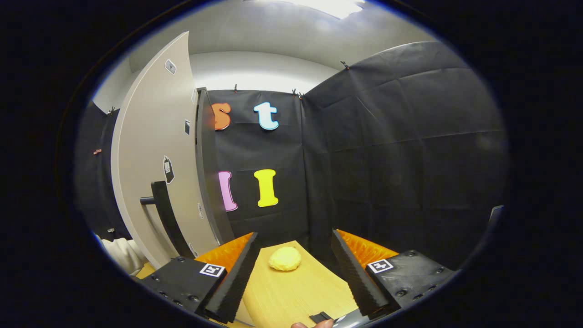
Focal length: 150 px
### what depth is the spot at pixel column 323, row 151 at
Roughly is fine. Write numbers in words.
ninety-seven centimetres

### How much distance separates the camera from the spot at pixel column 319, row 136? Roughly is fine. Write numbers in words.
one hundred centimetres

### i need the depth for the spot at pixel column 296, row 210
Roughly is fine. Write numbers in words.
one hundred thirteen centimetres

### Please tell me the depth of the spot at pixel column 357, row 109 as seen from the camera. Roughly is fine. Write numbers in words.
sixty-seven centimetres

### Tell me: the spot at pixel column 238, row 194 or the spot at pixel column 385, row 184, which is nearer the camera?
the spot at pixel column 385, row 184

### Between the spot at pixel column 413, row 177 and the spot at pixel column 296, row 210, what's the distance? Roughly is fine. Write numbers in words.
eighty-nine centimetres

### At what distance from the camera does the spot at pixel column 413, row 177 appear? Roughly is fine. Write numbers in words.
forty-five centimetres

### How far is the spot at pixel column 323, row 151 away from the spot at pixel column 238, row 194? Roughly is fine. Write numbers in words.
sixty-eight centimetres

